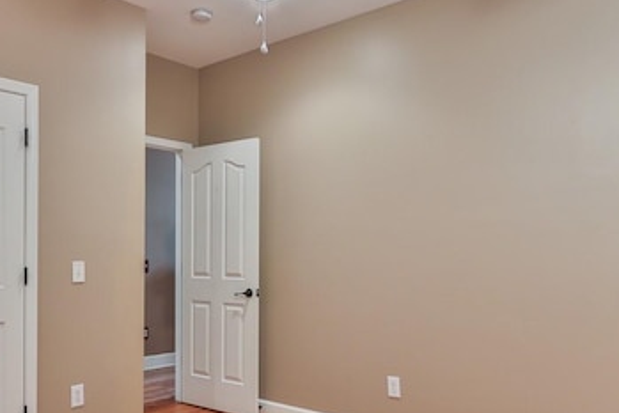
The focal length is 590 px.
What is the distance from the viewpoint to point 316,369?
401 centimetres

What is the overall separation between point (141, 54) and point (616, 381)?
3.16 m

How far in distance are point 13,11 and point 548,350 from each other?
330 cm

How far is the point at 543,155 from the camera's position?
10.7ft

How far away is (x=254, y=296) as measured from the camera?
419 cm

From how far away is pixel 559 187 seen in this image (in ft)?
10.5

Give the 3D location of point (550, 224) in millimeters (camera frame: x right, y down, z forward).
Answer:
(1213, 104, 3218)

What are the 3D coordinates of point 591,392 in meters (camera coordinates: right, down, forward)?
(1.36, 0.92, 3.04)

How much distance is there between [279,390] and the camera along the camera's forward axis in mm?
4182

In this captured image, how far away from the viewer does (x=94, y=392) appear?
10.6ft

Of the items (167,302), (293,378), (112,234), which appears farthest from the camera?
(167,302)

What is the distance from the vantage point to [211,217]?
4.45 meters

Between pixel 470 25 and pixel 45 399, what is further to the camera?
pixel 470 25

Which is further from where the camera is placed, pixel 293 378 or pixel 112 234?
pixel 293 378

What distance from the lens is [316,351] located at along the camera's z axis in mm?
4020

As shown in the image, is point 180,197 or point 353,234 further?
point 180,197

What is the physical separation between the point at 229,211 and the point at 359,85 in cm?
127

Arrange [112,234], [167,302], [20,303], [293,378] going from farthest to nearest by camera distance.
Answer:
[167,302] → [293,378] → [112,234] → [20,303]

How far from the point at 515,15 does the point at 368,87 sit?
918 mm

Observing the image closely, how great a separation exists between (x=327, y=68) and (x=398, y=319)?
68.5 inches

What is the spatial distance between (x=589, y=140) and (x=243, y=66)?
246cm

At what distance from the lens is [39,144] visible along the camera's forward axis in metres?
3.06

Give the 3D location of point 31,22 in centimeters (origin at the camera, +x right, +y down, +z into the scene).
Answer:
(-150, -99, 308)
